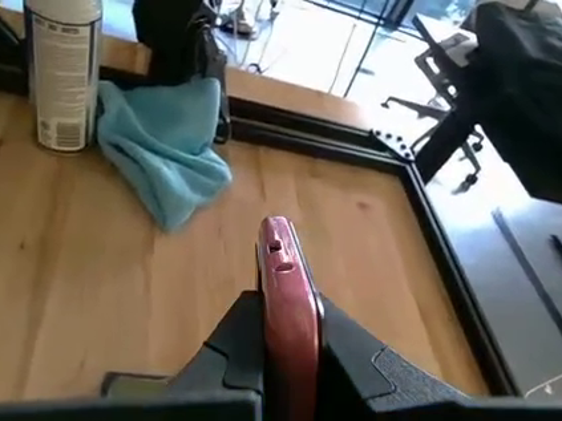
Query: Moving the microfiber cloth seen at column 157, row 124 the least distance sideways to touch a side border, which border, right or left, would it touch?
Result: left
Query: Which way should the gripper drift, right or left, to bump into the microfiber cloth seen at column 157, row 124?
Result: left
